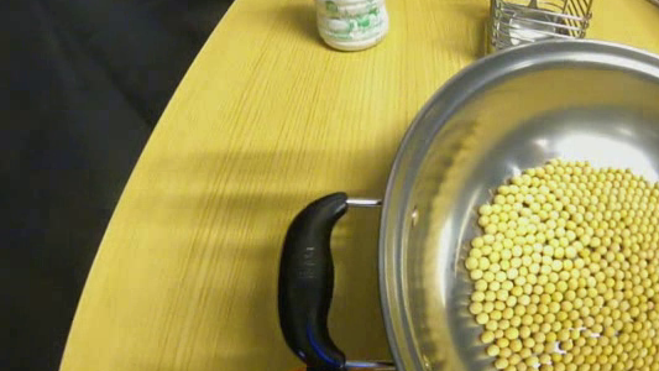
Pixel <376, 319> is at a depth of 198 mm.
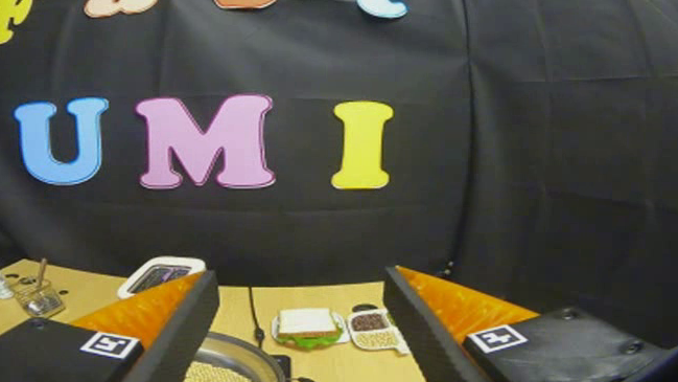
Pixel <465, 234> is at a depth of 931 mm.
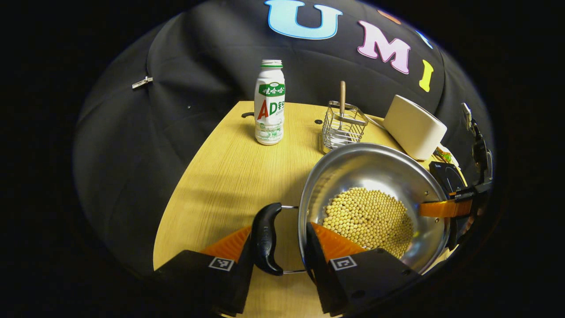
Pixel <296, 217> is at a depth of 183 mm.
